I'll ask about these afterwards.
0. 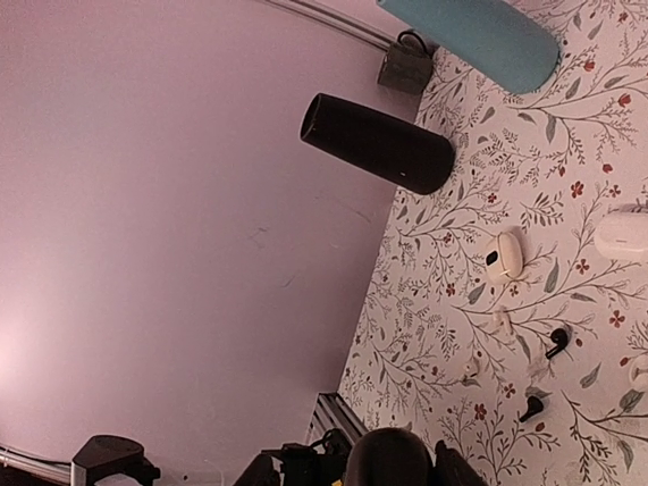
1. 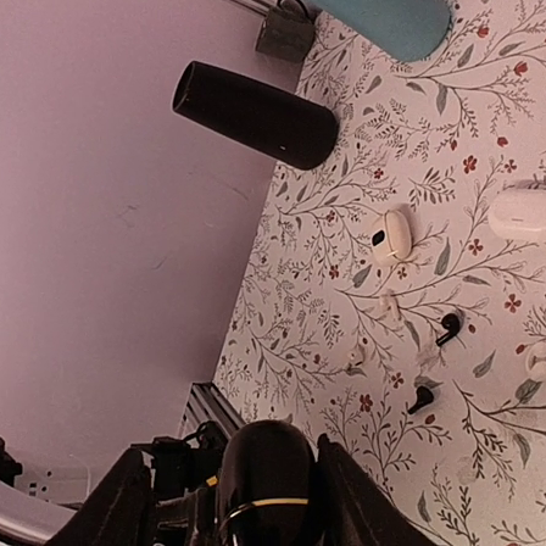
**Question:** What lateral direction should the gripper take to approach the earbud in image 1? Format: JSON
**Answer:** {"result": "right"}

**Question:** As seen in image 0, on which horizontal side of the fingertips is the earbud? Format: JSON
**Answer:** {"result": "right"}

